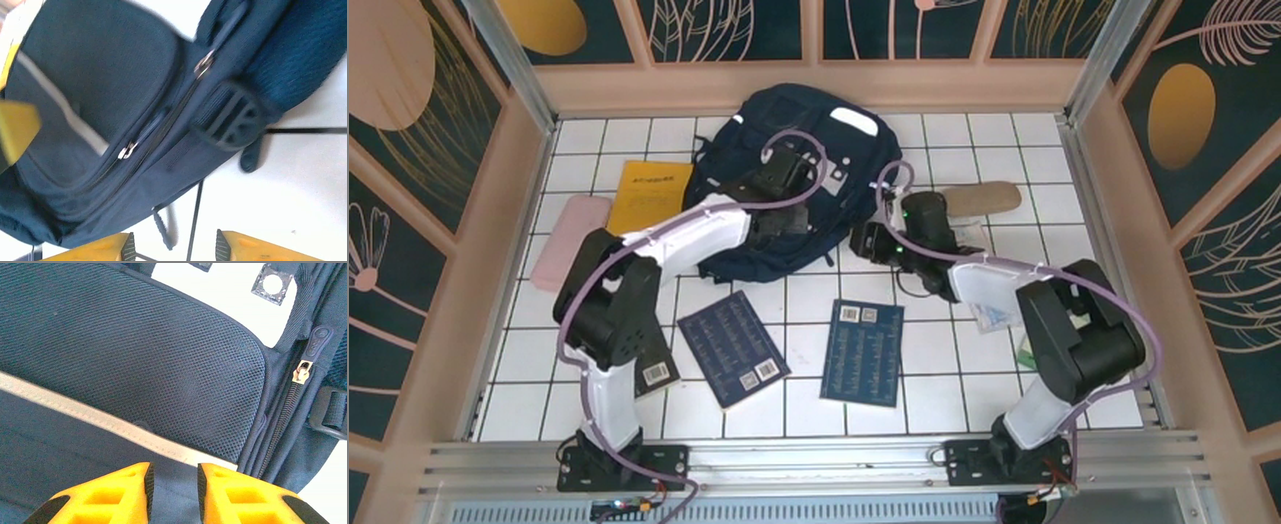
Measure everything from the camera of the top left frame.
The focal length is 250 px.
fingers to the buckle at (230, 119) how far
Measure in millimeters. 69 mm away.
